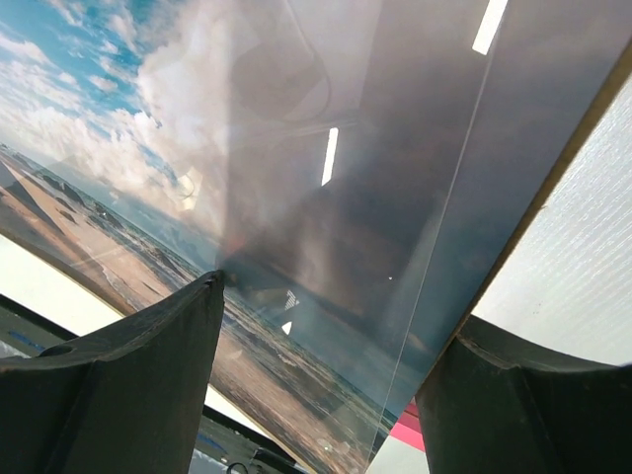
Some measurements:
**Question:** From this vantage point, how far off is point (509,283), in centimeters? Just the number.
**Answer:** 17.1

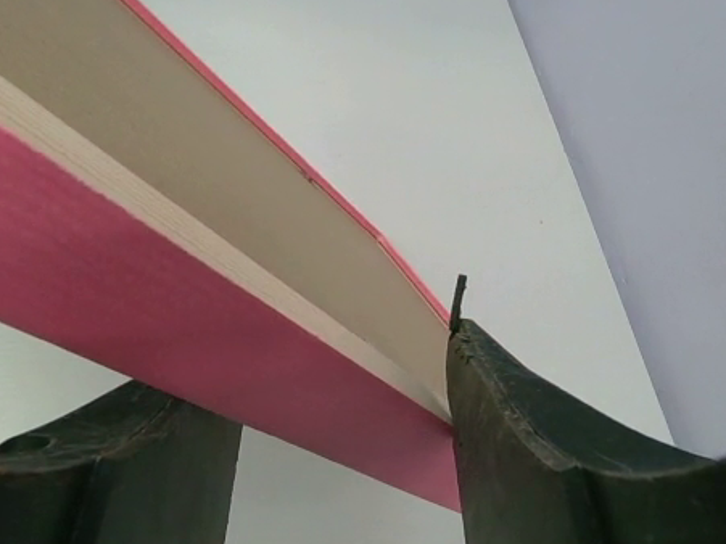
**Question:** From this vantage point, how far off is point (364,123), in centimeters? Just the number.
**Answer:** 63.2

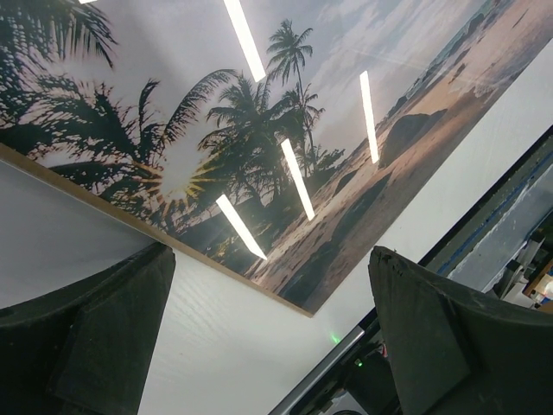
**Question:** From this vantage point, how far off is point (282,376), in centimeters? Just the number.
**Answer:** 32.3

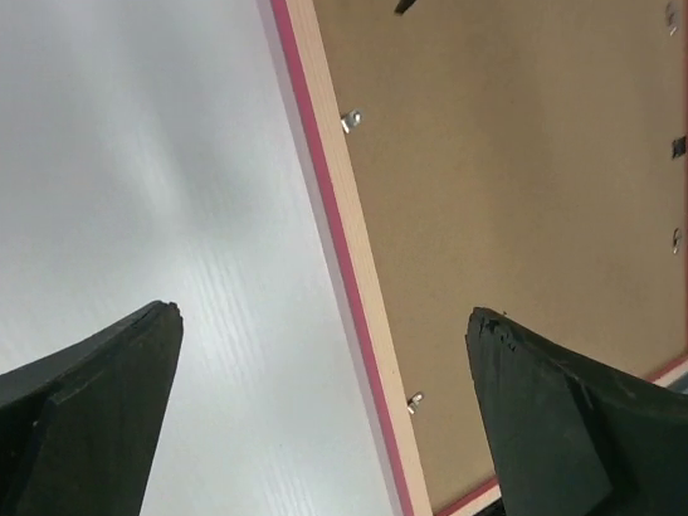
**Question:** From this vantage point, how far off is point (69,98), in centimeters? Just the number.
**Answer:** 22.2

